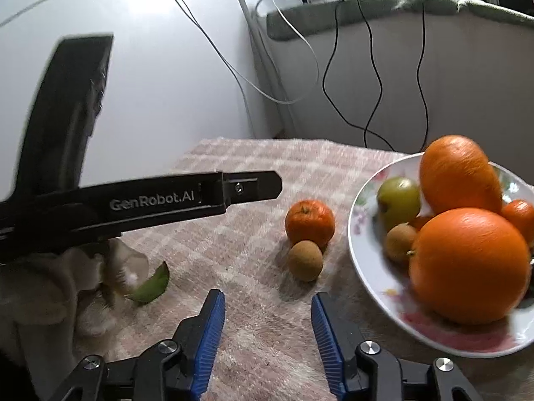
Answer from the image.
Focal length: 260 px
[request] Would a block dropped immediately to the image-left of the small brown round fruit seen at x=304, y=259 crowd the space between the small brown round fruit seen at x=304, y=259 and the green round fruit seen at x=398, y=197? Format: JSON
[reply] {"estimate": "no"}
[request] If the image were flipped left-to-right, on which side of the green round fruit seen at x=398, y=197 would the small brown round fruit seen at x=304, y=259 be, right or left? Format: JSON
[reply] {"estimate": "right"}
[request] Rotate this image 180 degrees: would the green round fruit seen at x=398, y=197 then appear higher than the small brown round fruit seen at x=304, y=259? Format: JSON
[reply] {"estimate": "no"}
